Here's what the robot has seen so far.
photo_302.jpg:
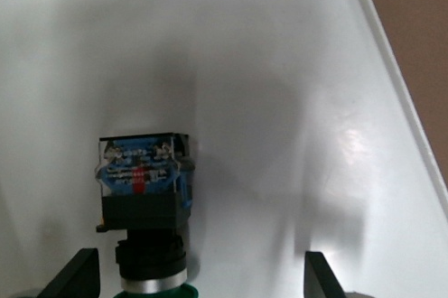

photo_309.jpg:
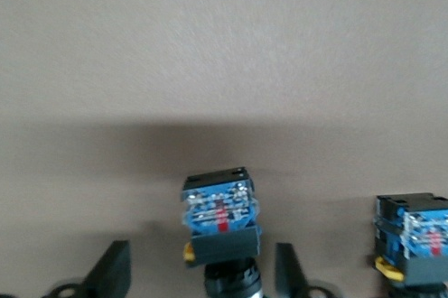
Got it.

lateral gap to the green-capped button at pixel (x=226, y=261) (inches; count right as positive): +0.4
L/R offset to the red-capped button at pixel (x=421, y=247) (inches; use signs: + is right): +4.2
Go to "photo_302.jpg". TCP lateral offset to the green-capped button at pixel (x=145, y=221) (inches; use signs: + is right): -0.9
